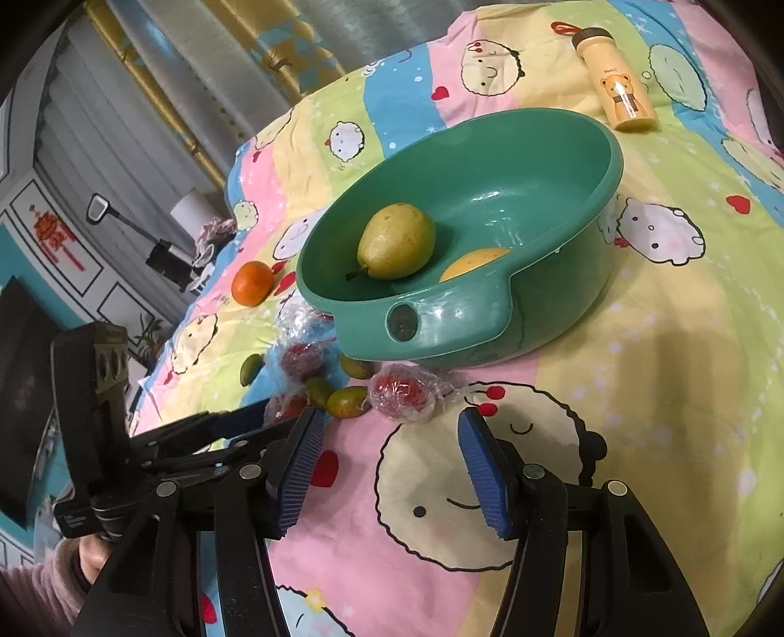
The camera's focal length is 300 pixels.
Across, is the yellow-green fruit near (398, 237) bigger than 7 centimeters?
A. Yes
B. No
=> B
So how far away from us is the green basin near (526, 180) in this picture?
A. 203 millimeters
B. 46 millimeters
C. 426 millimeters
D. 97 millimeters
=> A
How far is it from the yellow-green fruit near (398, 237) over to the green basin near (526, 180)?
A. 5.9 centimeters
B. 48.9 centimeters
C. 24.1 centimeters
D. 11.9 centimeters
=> D
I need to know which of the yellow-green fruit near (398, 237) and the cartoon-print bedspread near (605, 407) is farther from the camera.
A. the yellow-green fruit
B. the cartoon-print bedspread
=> A
